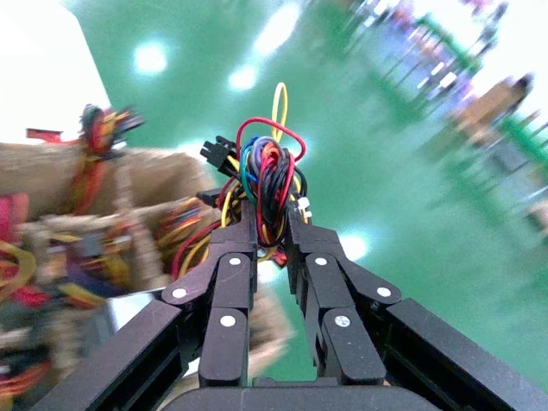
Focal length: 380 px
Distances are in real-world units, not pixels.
Between the point at <91, 302> and the point at <14, 175>, the distance is 7 in.
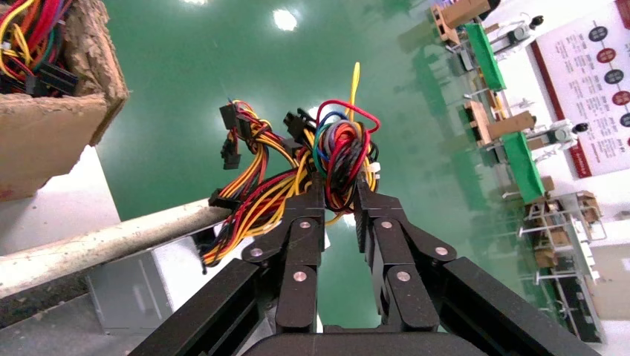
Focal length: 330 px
Between the point at <35, 21> and the point at <41, 125>, the distance is 3 in.
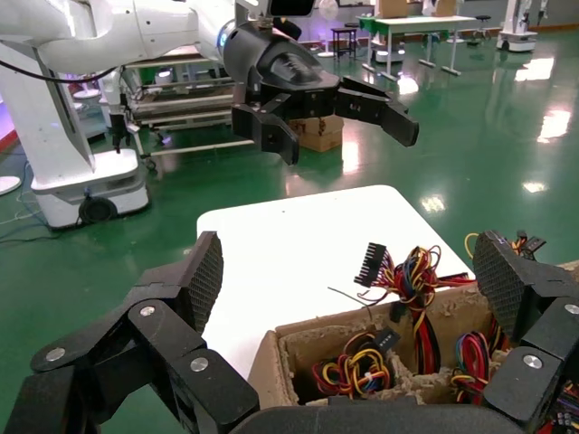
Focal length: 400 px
Between the point at <38, 33> and the point at <92, 202>, the distance is 69 in.
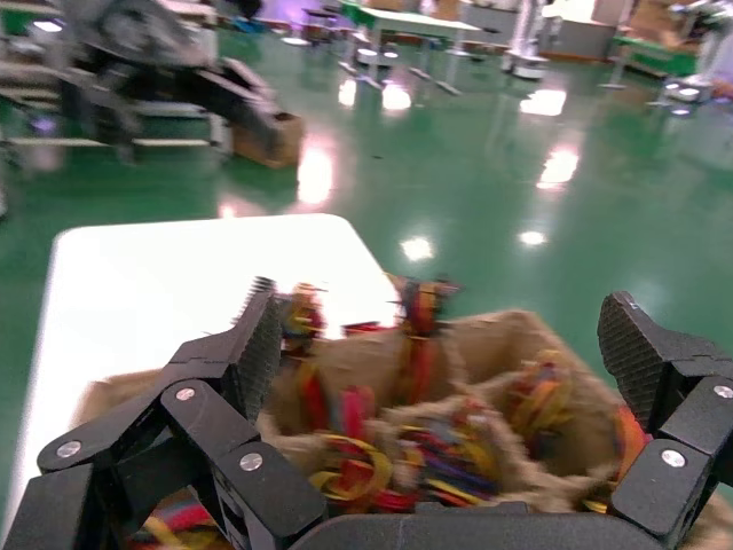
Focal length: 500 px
Between the point at <219, 150> and the point at <124, 32>, the distance is 106 in.
